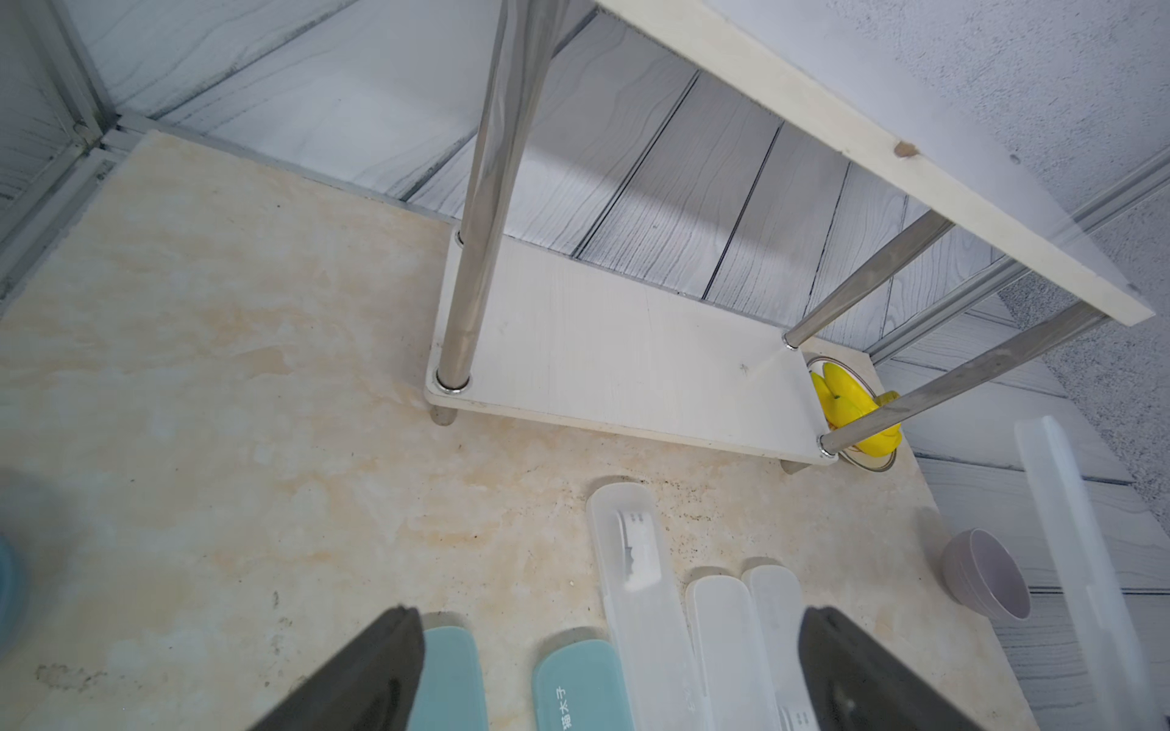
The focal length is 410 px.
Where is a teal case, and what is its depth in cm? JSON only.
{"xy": [579, 683], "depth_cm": 32.4}
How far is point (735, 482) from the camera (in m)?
0.516
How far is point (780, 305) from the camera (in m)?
0.731
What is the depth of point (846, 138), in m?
0.182
